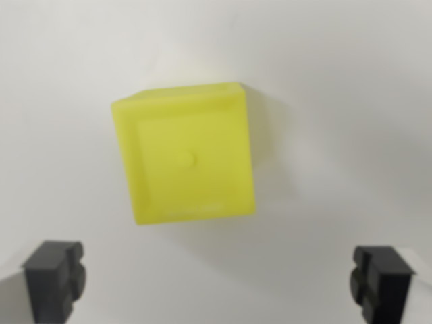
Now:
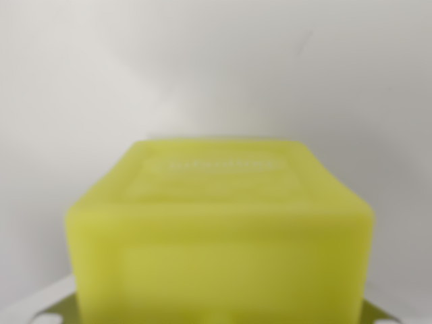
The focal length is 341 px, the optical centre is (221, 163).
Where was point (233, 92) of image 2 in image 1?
[195, 57]
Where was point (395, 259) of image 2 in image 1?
[316, 160]
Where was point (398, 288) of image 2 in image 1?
[323, 181]
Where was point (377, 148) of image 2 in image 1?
[292, 85]
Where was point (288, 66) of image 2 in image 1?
[227, 37]
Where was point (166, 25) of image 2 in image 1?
[148, 19]
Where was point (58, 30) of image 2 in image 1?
[83, 29]
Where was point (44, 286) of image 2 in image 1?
[87, 203]
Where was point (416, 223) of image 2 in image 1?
[326, 133]
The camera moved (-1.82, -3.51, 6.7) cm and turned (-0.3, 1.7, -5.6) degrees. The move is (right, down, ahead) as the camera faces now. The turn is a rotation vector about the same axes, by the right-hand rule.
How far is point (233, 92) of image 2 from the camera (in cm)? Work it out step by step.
In image 1: (195, 57)
Lens distortion: small
With the camera's turn undone = (195, 57) rotated by (0.3, -1.7, 5.6) degrees = (195, 52)
Shift in y = 52 - 92 = -40 px
Pixels from centre = 52 - 163 = -111 px
Depth = (focal length × move down - pixels from centre × move ahead) / shift = (341 × (-3.51) - (-111) × 6.7) / (-40) = (-1196.91 - (-743.7)) / (-40) = -453.21 / (-40) = 11.3 cm
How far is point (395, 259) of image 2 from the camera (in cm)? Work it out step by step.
In image 1: (316, 160)
Lens distortion: small
With the camera's turn undone = (316, 160) rotated by (0.3, -1.7, 5.6) degrees = (305, 167)
Shift in y = 167 - 259 = -92 px
Pixels from centre = 167 - 163 = 4 px
Depth = (focal length × move down - pixels from centre × move ahead) / shift = (341 × (-3.51) - 4 × 6.7) / (-92) = (-1196.91 - 26.8) / (-92) = -1223.71 / (-92) = 13.3 cm
